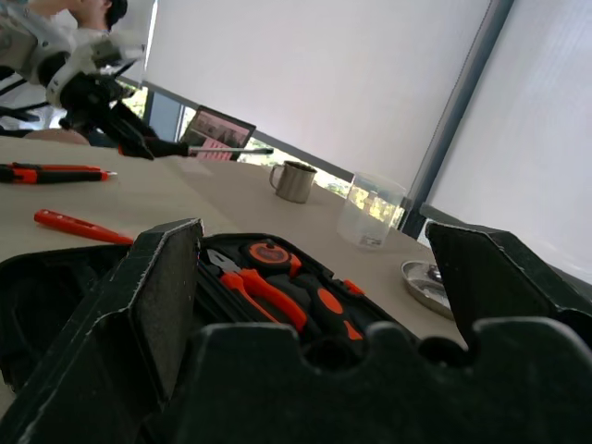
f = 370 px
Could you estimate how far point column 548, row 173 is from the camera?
Depth: 74.7 cm.
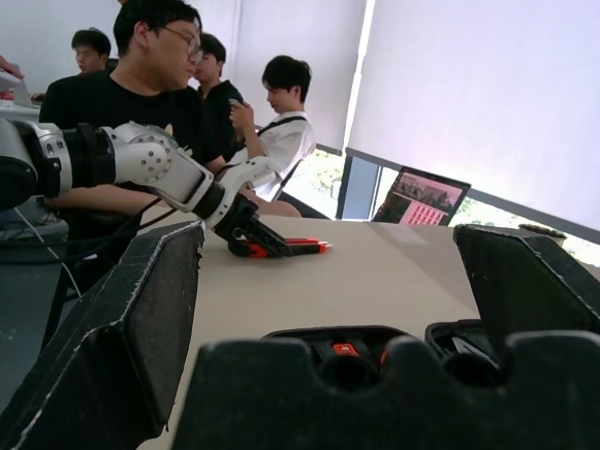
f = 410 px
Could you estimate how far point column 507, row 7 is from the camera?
Depth: 106.2 cm.
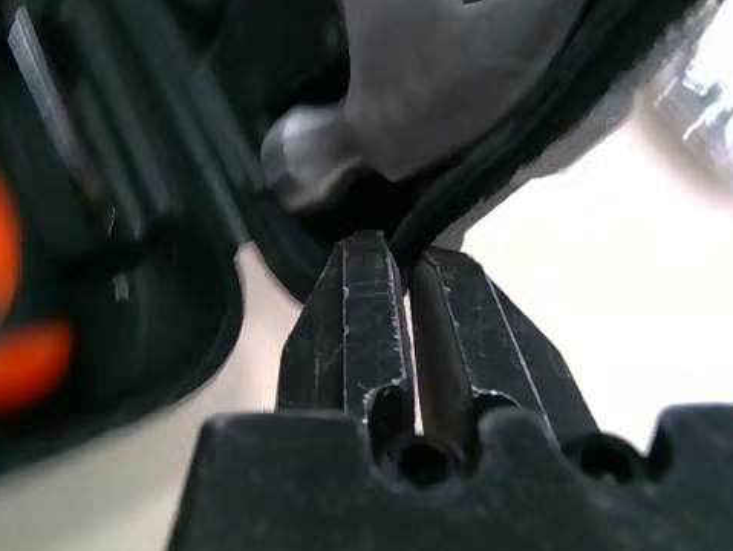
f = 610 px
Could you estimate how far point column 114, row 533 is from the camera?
Depth: 12.5 cm.
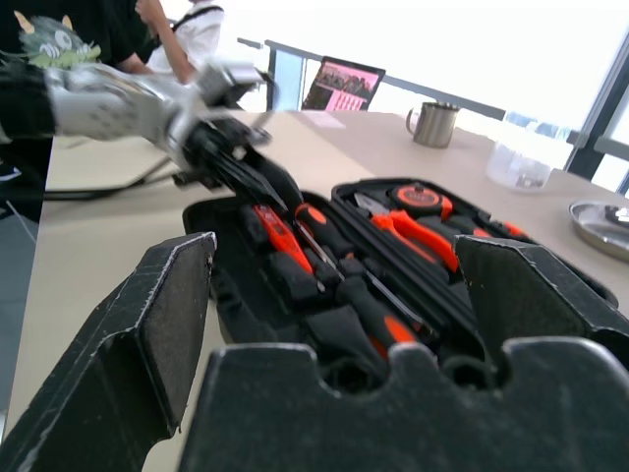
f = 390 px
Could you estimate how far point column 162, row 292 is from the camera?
Depth: 6.6 cm.
